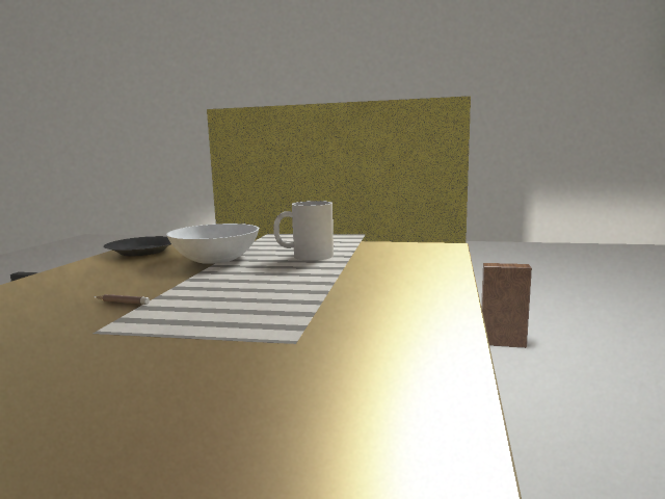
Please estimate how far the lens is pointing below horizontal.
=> Around 12°
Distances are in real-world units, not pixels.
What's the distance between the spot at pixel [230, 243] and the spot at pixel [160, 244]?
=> Around 278 mm
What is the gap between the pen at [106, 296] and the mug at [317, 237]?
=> Around 287 mm
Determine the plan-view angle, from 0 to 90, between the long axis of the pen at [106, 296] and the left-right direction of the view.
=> Around 16°
